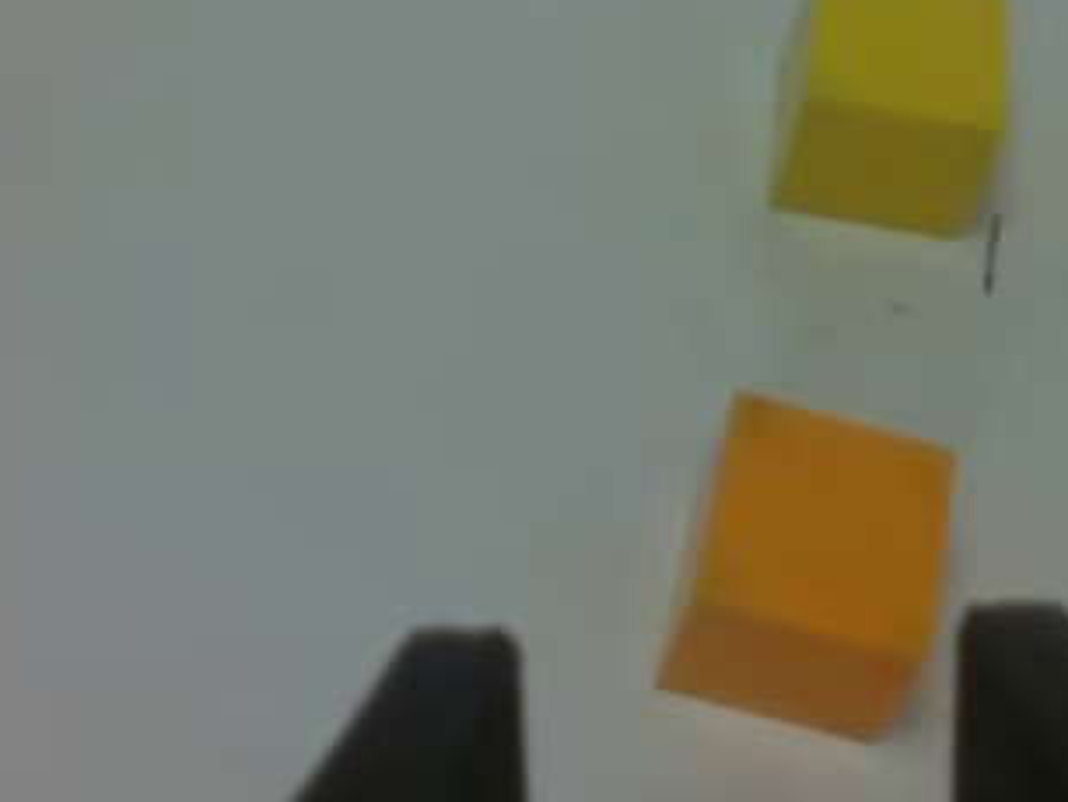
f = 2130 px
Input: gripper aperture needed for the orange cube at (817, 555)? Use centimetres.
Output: 4.1cm
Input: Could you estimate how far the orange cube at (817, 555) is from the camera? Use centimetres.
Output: 35.5cm
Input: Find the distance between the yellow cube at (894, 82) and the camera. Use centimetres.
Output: 41.8cm
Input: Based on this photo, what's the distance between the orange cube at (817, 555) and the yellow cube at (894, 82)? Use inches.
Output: 4.1in
